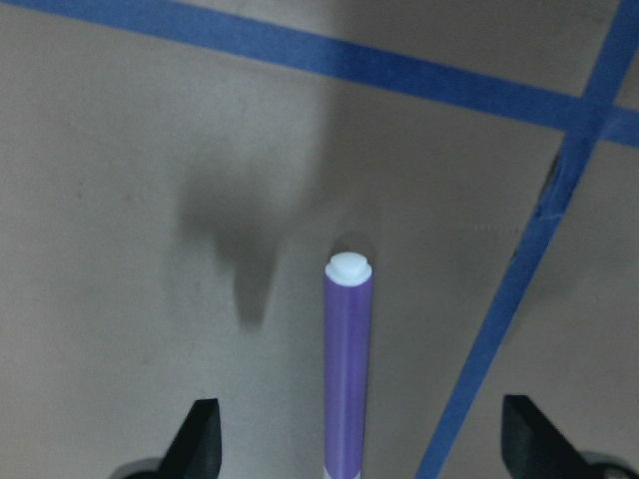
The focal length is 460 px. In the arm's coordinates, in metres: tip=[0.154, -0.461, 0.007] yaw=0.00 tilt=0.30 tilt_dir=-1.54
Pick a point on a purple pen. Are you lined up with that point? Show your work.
Purple pen: at (347, 369)
Where the gripper would land: (355, 383)
Error right in the picture ≈ -0.003 m
Error up in the picture ≈ 0.007 m
Picture right, in the arm's axes = (cos(yaw), sin(yaw)) = (cos(0.00), sin(0.00)) = (1.000, 0.000)
Picture up, in the arm's axes = (-sin(yaw), cos(yaw)) = (0.000, 1.000)
Move = error right * picture right + error up * picture up = -0.003 * (1.000, 0.000) + 0.007 * (0.000, 1.000) = (-0.003, 0.007) m
Goal = tip + move = (0.154, -0.461) + (-0.003, 0.007) = (0.151, -0.454) m
Distance to move = sqrt((-0.003)^2 + 0.007^2) = 0.008 m
Lined up (within 0.02 m)? 0.008 < 0.02, so yes
